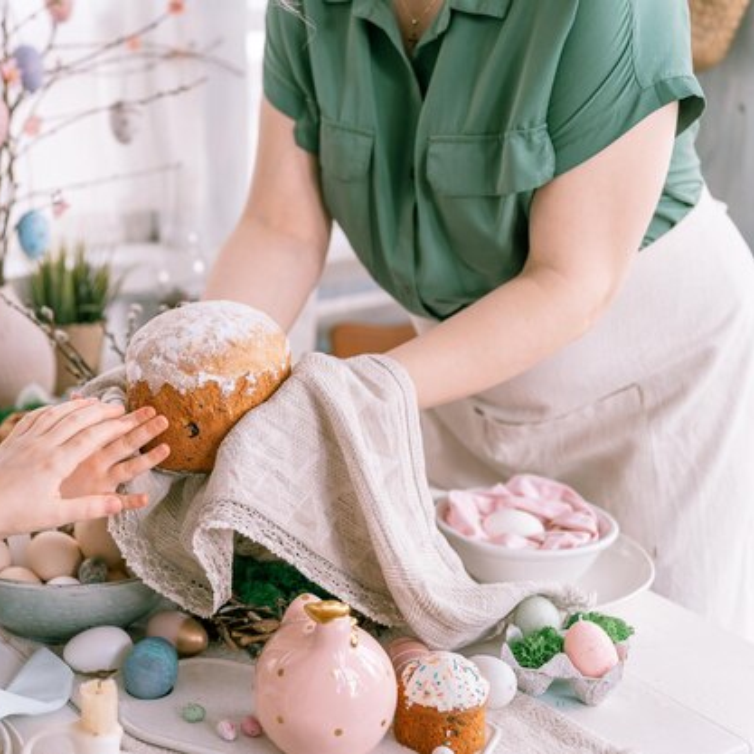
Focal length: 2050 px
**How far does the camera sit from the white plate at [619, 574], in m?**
2.05 metres.

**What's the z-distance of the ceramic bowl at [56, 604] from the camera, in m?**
1.88 metres.

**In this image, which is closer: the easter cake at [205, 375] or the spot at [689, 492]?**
The easter cake at [205, 375].

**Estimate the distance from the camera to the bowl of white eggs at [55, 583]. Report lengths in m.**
1.91 metres.

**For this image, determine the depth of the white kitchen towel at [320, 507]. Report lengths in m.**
1.84 metres.

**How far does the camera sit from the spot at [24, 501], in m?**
1.79 metres.

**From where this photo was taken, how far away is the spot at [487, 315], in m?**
2.01 metres.

